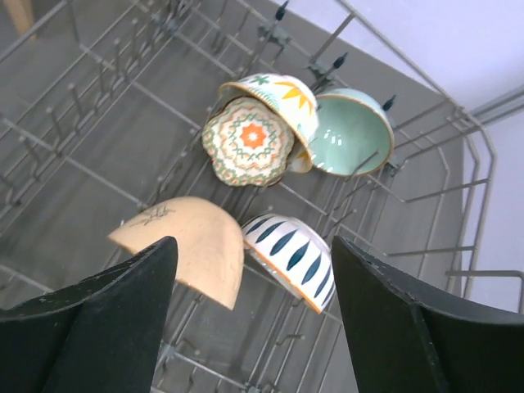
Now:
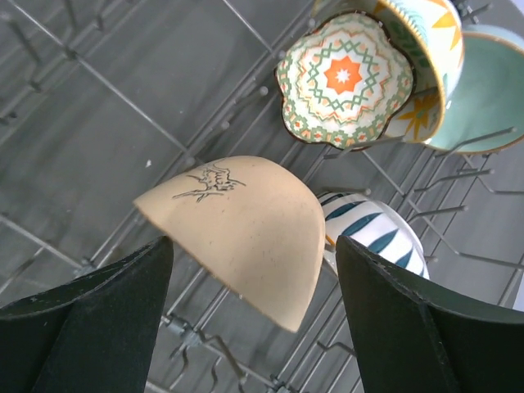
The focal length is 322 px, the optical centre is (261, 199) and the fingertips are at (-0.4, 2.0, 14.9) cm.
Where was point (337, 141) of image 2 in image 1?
[258, 181]
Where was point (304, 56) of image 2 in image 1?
[222, 128]
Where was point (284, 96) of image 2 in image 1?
[212, 157]
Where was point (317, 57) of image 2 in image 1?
[232, 127]
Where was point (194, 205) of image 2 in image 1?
[142, 227]
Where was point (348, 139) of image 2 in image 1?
[266, 179]
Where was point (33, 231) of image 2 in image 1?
[40, 281]
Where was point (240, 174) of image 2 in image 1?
[171, 207]
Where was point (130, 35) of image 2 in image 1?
[99, 136]
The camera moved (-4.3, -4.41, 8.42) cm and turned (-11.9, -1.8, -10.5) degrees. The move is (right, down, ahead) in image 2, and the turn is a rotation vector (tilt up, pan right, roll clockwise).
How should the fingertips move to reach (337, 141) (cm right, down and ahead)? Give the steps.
Match in image 1: (258, 181)
Lens distortion: small
Without the rotation = (258, 181) rotated by (11.9, 1.8, 10.5) degrees = (278, 113)
Disparity in x = 278 - 337 = -59 px
Pixels from centre = 278 - 261 = 17 px
Depth = (focal length * move right - pixels from centre * move ahead) / disparity = (322 * (-4.3) - 17 * 8.42) / (-59) = (-1384.6 - 143.14) / (-59) = -1527.74 / (-59) = 25.9 cm
Right of the camera = (x - centre x) * depth / focal length = (337 - 261) * 25.9 / 322 = 6.1 cm
Down from the camera = (y - centre y) * depth / focal length = (141 - 199) * 25.9 / 322 = -4.7 cm
From the fingertips = (right, down, depth) - fingertips = (6.1, -4.7, 25.9) - (-0.4, 2.0, 14.9) = (6.5, -6.7, 11.0) cm
If I closed now, would that point be between the fingertips? no
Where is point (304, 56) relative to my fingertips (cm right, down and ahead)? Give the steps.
Match in image 1: (222, 128)
Lens distortion: small
Without the rotation = (222, 128) rotated by (11.9, 1.8, 10.5) degrees = (251, 48)
Disparity in x = 251 - 304 = -53 px
Pixels from centre = 251 - 261 = -10 px
Depth = (focal length * move right - pixels from centre * move ahead) / disparity = (322 * (-4.3) - (-10) * 8.42) / (-53) = (-1384.6 - (-84.2)) / (-53) = -1300.4 / (-53) = 24.5 cm
Right of the camera = (x - centre x) * depth / focal length = (304 - 261) * 24.5 / 322 = 3.3 cm
Down from the camera = (y - centre y) * depth / focal length = (56 - 199) * 24.5 / 322 = -10.9 cm
From the fingertips = (right, down, depth) - fingertips = (3.3, -10.9, 24.5) - (-0.4, 2.0, 14.9) = (3.7, -12.9, 9.6) cm
If I closed now, would that point be between the fingertips? no
